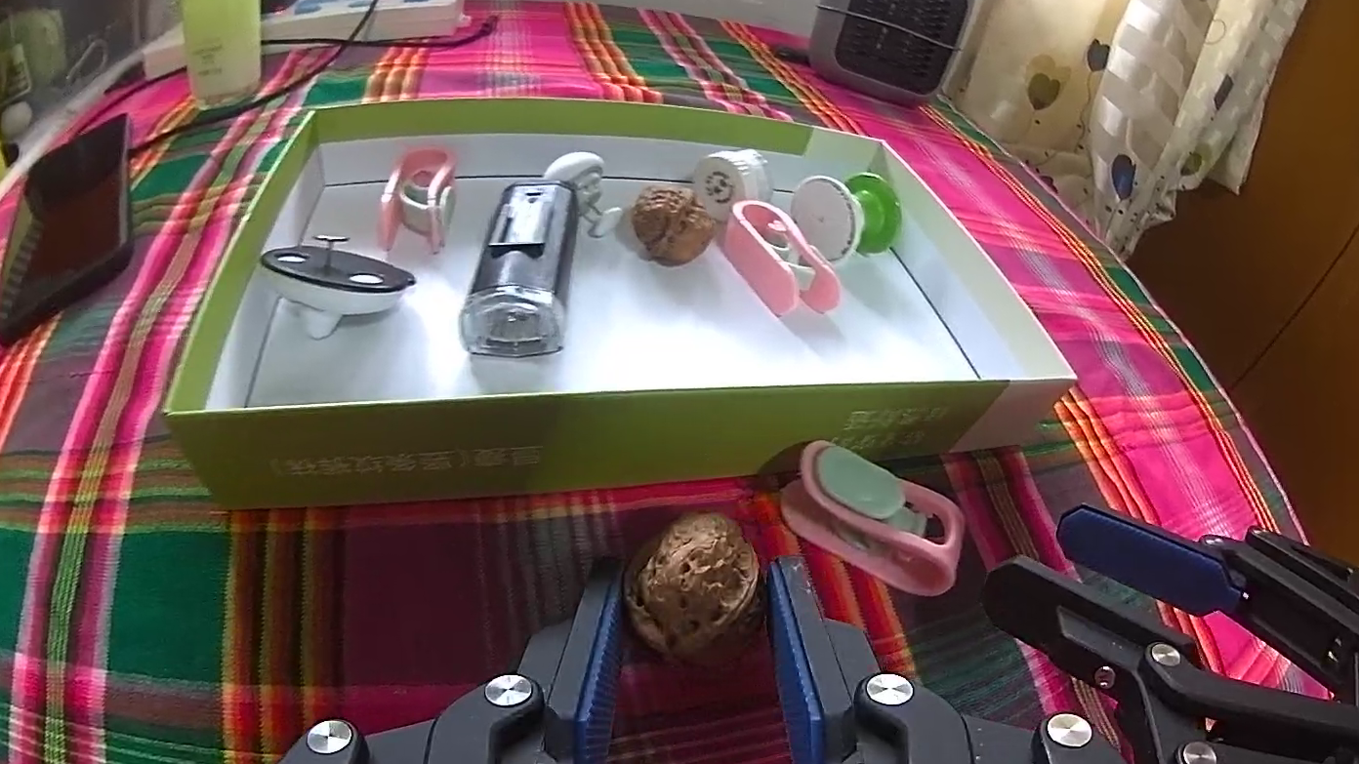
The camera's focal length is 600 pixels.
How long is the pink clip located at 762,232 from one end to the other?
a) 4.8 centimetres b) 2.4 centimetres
a
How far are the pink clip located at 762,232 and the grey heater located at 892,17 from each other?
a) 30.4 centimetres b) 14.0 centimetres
a
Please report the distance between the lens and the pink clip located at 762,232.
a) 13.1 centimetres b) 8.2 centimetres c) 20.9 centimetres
c
